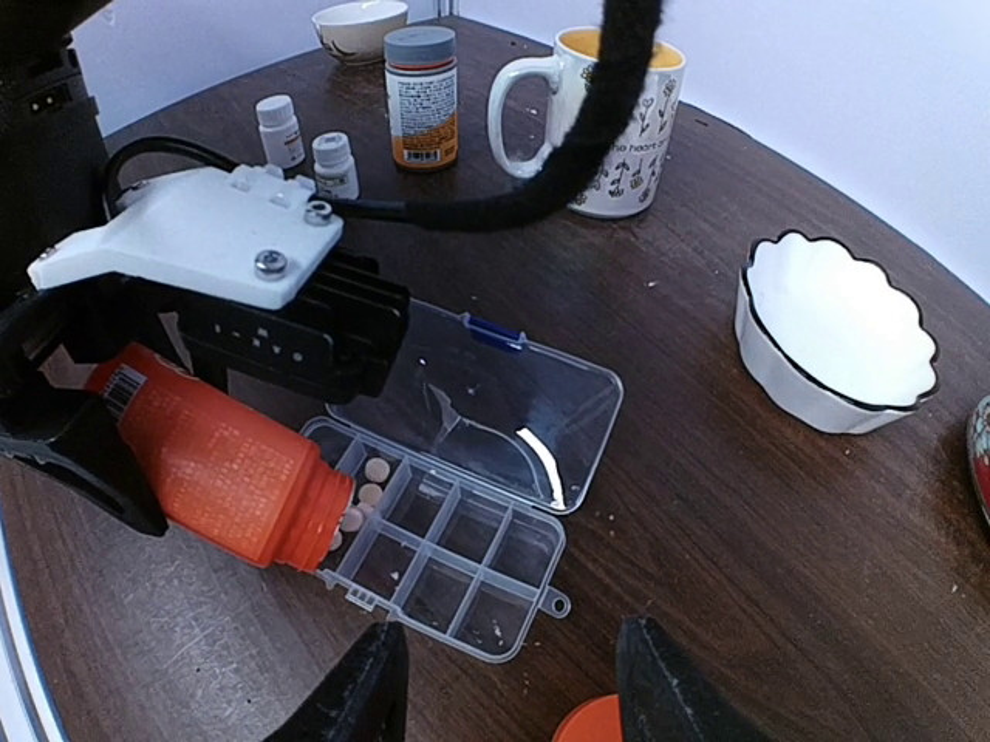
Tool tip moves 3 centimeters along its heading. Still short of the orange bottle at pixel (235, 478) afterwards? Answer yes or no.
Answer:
Yes
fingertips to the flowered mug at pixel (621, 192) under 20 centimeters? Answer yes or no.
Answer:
No
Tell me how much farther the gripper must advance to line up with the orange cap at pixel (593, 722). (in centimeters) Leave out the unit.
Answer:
4
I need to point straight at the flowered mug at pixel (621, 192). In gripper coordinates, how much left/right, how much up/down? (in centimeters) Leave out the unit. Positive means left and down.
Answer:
-8, -6
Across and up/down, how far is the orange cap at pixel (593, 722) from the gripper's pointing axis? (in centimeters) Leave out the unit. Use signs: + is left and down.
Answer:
-3, 11
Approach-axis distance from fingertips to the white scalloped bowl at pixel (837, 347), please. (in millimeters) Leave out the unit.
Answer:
208
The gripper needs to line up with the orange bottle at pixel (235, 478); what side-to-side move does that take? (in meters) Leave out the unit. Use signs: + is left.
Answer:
0.09
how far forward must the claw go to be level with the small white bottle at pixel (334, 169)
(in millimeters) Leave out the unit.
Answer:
302
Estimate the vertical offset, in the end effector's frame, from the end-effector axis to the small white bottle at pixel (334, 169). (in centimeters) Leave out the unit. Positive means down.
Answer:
-8
